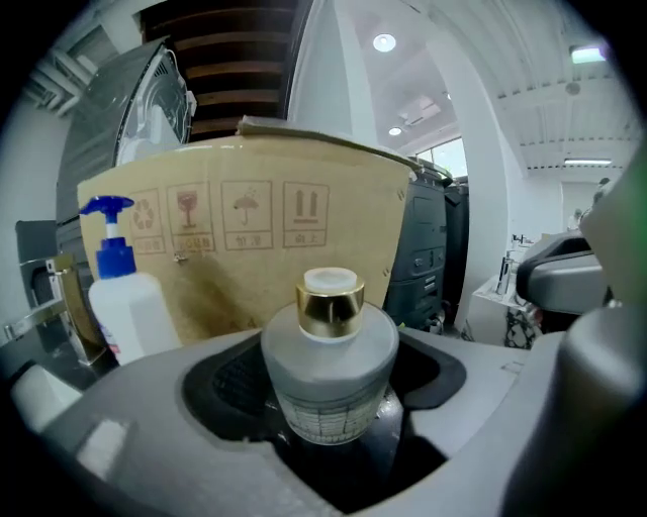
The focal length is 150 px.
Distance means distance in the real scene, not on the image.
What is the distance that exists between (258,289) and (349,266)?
0.122 m

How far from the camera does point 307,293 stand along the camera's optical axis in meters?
0.069

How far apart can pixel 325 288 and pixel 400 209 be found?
202 millimetres

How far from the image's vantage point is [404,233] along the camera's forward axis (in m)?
0.644

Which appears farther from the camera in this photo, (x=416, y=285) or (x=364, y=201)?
(x=416, y=285)

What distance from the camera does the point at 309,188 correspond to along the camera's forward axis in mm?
155

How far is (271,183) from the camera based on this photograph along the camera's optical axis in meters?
0.140

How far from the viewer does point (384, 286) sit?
0.257 meters

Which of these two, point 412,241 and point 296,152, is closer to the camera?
point 296,152

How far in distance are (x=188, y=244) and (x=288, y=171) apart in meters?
0.131

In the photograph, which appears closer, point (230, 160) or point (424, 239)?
point (230, 160)

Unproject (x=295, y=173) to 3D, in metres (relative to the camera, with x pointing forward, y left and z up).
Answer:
(0.145, 0.032, 0.086)

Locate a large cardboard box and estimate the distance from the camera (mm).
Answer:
(264, 253), 161 mm

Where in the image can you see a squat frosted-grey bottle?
(329, 369)

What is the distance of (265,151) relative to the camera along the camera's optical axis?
5.03 inches

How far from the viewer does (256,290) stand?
17.1cm

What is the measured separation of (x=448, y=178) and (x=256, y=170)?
97.0 cm

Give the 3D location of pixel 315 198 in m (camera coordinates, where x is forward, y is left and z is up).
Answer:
(0.161, 0.012, 0.064)

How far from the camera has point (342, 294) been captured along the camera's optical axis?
0.222 ft
